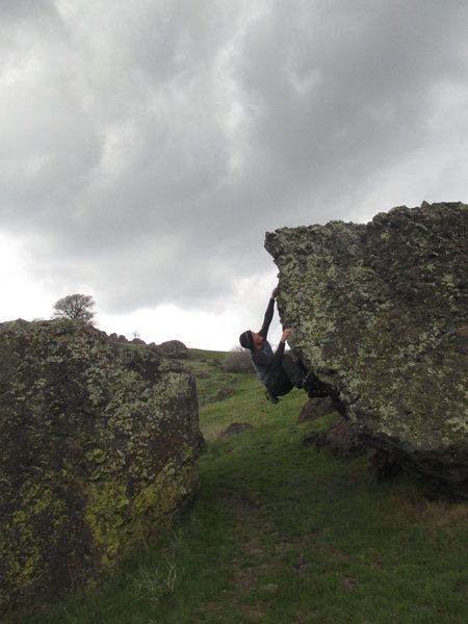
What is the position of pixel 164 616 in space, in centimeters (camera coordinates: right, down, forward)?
(-124, 547, 861)

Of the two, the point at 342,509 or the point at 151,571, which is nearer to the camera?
the point at 151,571

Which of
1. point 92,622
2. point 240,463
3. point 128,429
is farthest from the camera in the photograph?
point 240,463

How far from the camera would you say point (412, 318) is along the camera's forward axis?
1141 centimetres

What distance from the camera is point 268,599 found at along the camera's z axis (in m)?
8.74

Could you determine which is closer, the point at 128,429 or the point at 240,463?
the point at 128,429

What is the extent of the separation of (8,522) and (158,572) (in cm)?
337

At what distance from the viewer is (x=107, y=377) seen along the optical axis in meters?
11.8

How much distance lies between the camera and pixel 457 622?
7.05 m

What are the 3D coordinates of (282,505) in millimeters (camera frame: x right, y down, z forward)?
(1259, 5048, 12461)

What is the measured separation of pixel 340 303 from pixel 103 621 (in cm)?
842

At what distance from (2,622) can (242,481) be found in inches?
273

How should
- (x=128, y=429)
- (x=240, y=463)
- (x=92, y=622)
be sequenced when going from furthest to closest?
1. (x=240, y=463)
2. (x=128, y=429)
3. (x=92, y=622)

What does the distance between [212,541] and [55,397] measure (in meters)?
4.95

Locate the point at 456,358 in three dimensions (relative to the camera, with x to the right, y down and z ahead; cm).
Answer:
(495, 103, 1066)

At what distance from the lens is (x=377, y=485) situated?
12.4m

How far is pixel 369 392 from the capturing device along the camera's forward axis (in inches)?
418

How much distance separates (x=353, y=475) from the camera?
13477mm

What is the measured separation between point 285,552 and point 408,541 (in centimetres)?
254

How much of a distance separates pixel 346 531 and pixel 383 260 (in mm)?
6563

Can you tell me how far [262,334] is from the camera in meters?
13.8

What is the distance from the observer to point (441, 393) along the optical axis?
1026 centimetres

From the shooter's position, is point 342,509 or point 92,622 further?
point 342,509
